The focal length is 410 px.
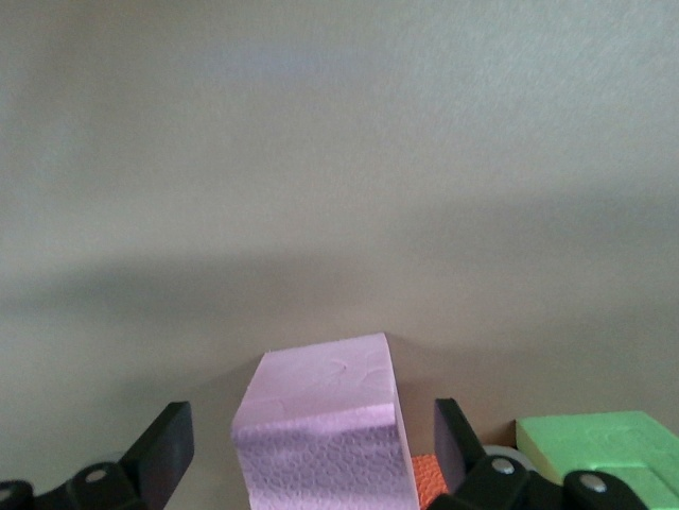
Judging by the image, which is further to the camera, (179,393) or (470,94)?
(179,393)

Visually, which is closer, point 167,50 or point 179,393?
point 167,50

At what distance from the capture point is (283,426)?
134 millimetres

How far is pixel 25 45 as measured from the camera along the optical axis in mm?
179

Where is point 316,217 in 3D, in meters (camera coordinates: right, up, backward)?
(-0.012, 0.018, -0.189)

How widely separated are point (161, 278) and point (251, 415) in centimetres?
9.1

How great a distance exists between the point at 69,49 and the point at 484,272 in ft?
0.69

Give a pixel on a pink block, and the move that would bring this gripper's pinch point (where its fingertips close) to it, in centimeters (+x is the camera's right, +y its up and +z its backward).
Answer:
(324, 431), offset (0.5, 0.3, 3.0)

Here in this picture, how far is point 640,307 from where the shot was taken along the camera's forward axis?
190mm

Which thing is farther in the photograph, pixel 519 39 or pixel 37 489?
pixel 37 489

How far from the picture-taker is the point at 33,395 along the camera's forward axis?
21.7 centimetres

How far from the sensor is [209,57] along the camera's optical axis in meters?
0.18

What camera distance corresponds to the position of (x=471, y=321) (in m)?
0.20

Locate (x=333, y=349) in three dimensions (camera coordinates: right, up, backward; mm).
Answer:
(-4, -43, -193)

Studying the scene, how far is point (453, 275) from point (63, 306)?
7.62 inches

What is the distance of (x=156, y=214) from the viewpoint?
0.631 feet

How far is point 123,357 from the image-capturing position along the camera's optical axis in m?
0.21

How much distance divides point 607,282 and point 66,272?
0.850 ft
